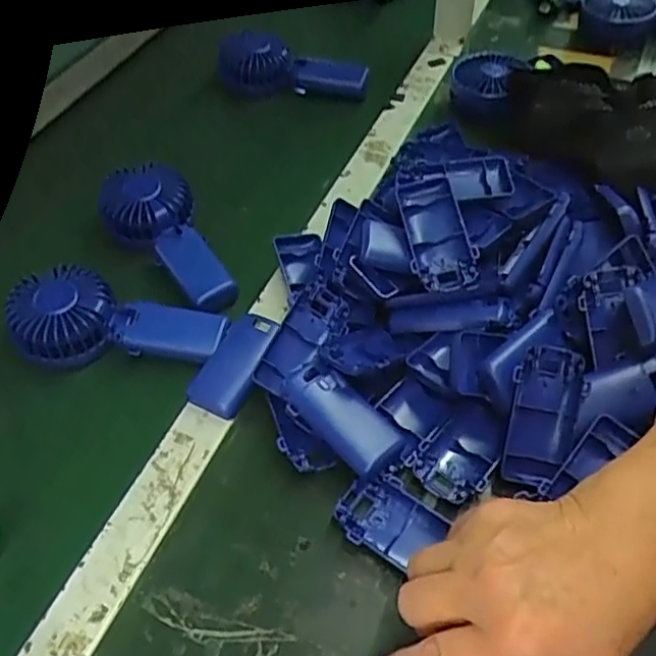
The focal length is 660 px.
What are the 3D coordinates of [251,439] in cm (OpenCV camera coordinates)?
(-5.6, 8.1, 47.6)

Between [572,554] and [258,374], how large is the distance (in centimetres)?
24.9

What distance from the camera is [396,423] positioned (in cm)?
46.9

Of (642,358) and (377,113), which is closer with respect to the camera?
(642,358)

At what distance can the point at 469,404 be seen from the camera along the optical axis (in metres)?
0.461

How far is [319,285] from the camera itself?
1.626 feet

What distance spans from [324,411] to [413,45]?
407 mm

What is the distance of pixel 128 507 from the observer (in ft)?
1.451

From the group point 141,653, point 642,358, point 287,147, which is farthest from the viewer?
point 287,147

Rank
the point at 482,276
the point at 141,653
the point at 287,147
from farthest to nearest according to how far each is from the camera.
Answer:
the point at 287,147, the point at 482,276, the point at 141,653

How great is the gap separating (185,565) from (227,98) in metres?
0.495

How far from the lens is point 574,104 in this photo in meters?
0.561

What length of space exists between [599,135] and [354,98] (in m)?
0.244

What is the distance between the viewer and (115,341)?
0.523m

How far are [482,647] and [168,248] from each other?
0.406m

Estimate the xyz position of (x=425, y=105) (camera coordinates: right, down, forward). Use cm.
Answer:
(9.6, -21.9, 64.5)

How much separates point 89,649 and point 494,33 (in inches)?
25.08

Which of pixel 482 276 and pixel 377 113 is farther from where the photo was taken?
pixel 377 113

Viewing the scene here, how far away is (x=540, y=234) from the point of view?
50.6 centimetres

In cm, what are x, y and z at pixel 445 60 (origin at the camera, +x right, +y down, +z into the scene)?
(12.2, -27.7, 68.0)

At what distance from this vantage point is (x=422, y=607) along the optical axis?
321 millimetres

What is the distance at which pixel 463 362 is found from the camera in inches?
17.90

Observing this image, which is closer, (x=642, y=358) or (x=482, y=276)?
(x=642, y=358)
